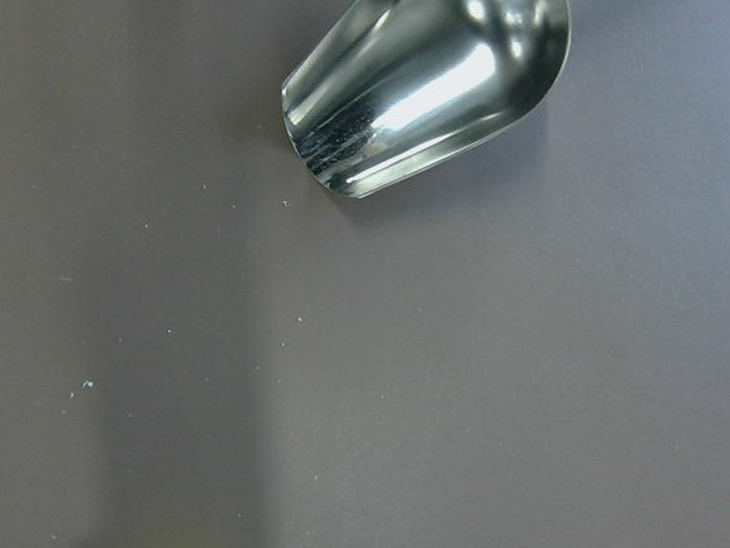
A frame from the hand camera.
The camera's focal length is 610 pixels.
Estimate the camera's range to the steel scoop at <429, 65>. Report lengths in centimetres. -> 30.1 cm.
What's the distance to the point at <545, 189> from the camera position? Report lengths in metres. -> Estimated at 0.329 m.
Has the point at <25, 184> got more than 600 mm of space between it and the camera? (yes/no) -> no
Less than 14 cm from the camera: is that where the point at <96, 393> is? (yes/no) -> no
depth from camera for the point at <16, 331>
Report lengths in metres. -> Close to 0.329 m.
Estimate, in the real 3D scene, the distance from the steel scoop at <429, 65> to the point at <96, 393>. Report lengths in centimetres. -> Around 24.8 cm, point to point.
